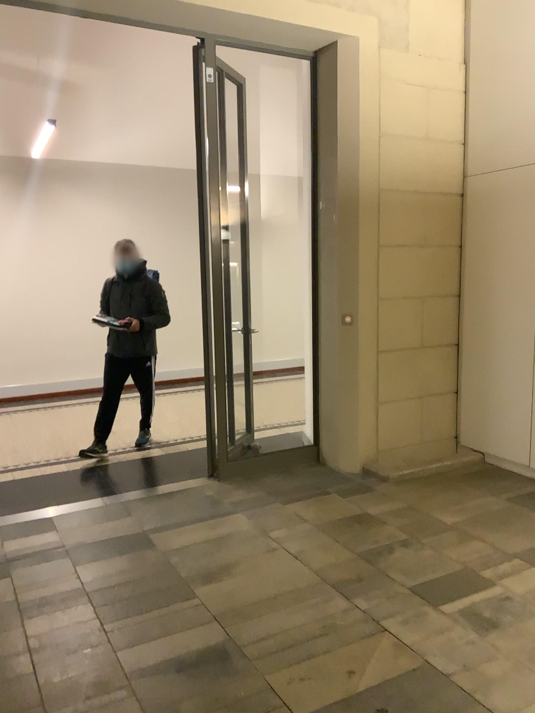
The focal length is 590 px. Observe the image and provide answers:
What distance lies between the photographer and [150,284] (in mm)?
4961

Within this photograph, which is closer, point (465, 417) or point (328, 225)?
point (328, 225)

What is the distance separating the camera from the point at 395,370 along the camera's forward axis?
15.1 feet

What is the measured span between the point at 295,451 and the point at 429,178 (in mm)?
2428

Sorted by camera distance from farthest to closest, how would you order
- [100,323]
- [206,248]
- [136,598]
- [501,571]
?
[100,323], [206,248], [501,571], [136,598]

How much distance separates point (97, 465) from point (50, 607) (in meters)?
1.99

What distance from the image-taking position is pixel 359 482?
14.2 ft

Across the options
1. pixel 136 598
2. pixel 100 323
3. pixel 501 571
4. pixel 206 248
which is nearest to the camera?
pixel 136 598

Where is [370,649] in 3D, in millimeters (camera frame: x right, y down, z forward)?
(422, 1216, 2402)

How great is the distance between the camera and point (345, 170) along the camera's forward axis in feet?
13.9

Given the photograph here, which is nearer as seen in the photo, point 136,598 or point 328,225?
point 136,598

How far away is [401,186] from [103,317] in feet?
8.38

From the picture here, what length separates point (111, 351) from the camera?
4.81 m

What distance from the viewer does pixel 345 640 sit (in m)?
2.46

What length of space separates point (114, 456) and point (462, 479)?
2.71 m

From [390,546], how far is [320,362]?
172cm

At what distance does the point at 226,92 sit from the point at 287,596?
12.2 ft

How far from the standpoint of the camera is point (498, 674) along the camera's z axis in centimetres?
225

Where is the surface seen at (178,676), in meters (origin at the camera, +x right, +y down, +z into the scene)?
(-0.33, 1.25, 2.26)

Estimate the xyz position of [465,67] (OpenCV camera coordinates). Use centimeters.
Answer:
(153, -217, 456)

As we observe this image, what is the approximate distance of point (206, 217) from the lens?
4.23 meters

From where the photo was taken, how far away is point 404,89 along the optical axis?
14.4 feet

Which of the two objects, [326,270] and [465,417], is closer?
[326,270]
